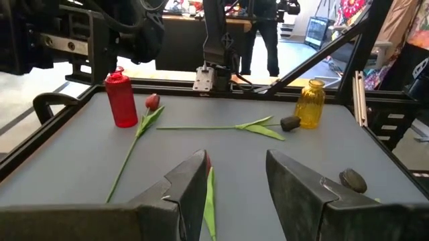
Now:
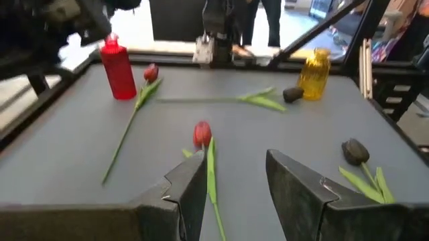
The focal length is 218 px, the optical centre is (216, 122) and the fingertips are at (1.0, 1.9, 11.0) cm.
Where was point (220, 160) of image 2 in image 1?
[219, 191]
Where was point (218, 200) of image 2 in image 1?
[216, 232]
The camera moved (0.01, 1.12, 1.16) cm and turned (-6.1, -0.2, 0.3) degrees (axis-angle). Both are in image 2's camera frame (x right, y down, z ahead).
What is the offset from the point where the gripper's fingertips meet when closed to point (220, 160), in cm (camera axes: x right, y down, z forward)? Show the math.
In image 1: (219, 191)
Lens distortion: small
Without the rotation = (219, 191) rotated by (6.1, 0.2, -0.3) degrees = (220, 166)
Shift in y = 166 - 160 = 6 px, too small to triangulate
Depth by eye: about 36.4 cm
Right of the camera = (x - centre x) * depth / focal length = (220 - 216) * 36.4 / 218 = 0.7 cm
Down from the camera = (y - centre y) * depth / focal length = (160 - 122) * 36.4 / 218 = 6.3 cm
From the fingertips = (right, down, depth) - fingertips = (0.7, 6.3, 36.4) - (1.0, 1.9, 11.0) = (-0.3, 4.4, 25.4) cm
Between the fingers? no
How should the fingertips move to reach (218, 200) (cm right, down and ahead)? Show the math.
In image 1: (216, 232)
Lens distortion: small
Without the rotation = (216, 232) rotated by (6.1, 0.2, -0.3) degrees = (217, 204)
Shift in y = 204 - 200 = 4 px, too small to triangulate
Depth by eye: about 30.7 cm
Right of the camera = (x - centre x) * depth / focal length = (218 - 216) * 30.7 / 218 = 0.3 cm
Down from the camera = (y - centre y) * depth / focal length = (200 - 122) * 30.7 / 218 = 11.0 cm
From the fingertips = (right, down, depth) - fingertips = (0.3, 11.0, 30.7) - (1.0, 1.9, 11.0) = (-0.7, 9.1, 19.7) cm
Between the fingers? no
